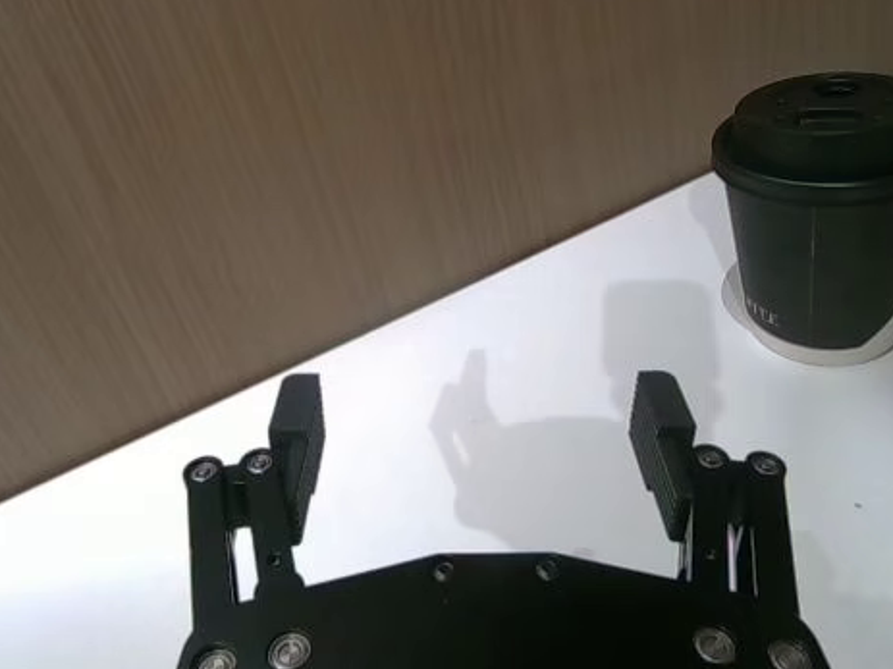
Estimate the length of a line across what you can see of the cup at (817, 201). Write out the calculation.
Physical span ≈ 12.2 cm
Edges: (766, 346), (863, 73)
Span in the image = √((863 - 766)² + (346 - 73)²) = 290 px
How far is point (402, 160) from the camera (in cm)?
39.3
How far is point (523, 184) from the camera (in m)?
0.435
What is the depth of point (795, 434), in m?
0.295
